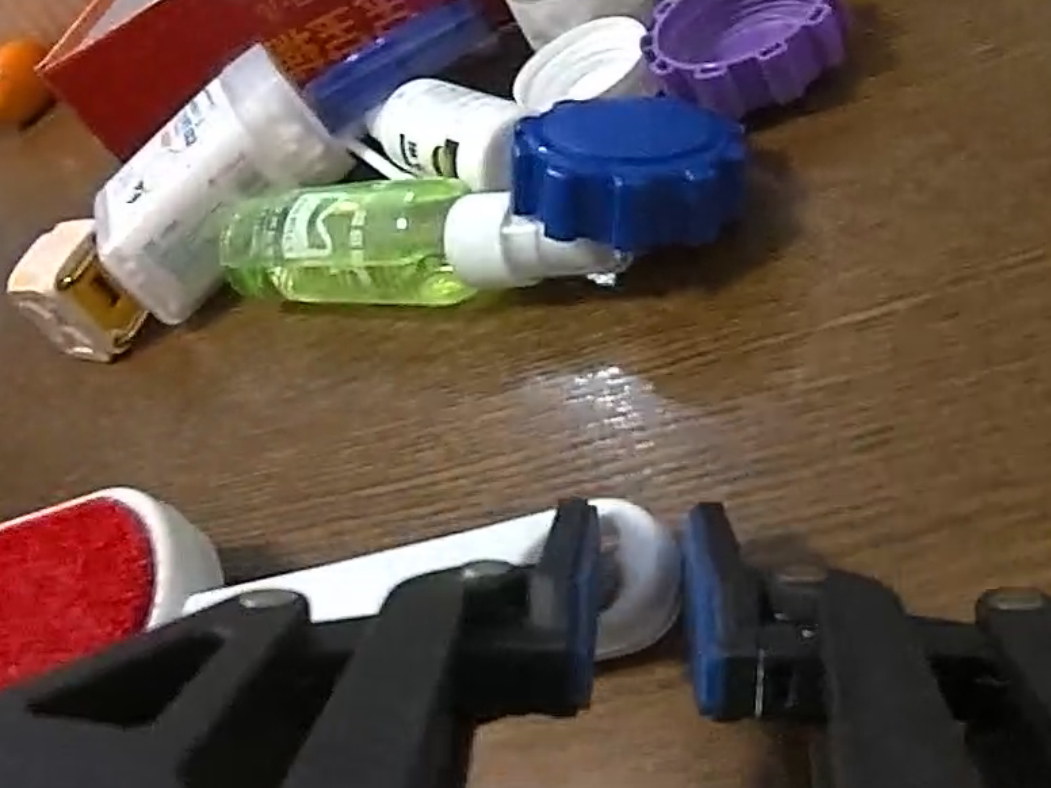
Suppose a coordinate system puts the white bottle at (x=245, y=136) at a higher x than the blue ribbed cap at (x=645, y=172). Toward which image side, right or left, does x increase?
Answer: left
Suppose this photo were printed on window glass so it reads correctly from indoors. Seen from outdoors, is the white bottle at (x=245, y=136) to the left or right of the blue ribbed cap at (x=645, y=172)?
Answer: right
